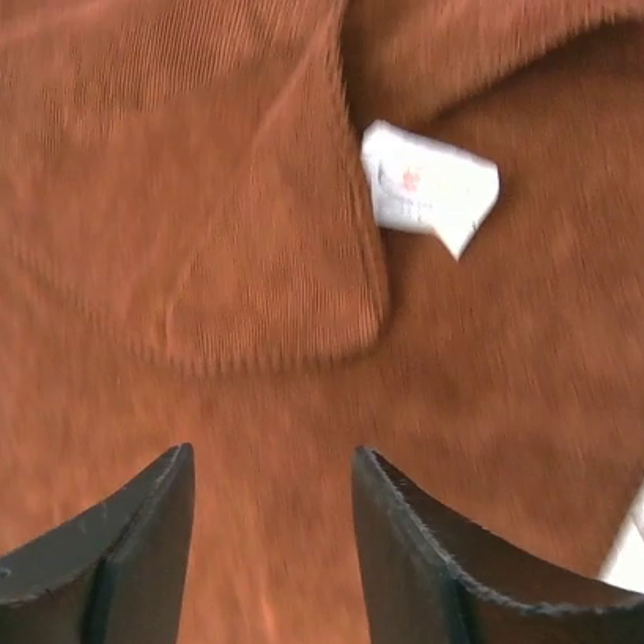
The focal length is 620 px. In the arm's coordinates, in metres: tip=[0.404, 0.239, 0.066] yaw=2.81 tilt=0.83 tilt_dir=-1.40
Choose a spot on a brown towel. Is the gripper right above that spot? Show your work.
Brown towel: pixel (158, 266)
Going straight down, the gripper lands at: (353, 417)
Error right in the image ≈ -0.069 m
Error up in the image ≈ 0.048 m
Image right, in the arm's axes = (cos(yaw), sin(yaw)) = (cos(2.81), sin(2.81)) = (-0.946, 0.326)
Image up, in the arm's axes = (-sin(yaw), cos(yaw)) = (-0.326, -0.946)
Move = error right * image right + error up * image up = -0.069 * (-0.946, 0.326) + 0.048 * (-0.326, -0.946) = (0.050, -0.068) m
Goal = tip + move = (0.404, 0.239) + (0.050, -0.068) = (0.454, 0.171) m
Distance to move = sqrt(0.050^2 + (-0.068)^2) = 0.084 m
Lined up (within 0.02 m)? 0.084 >= 0.02, so no
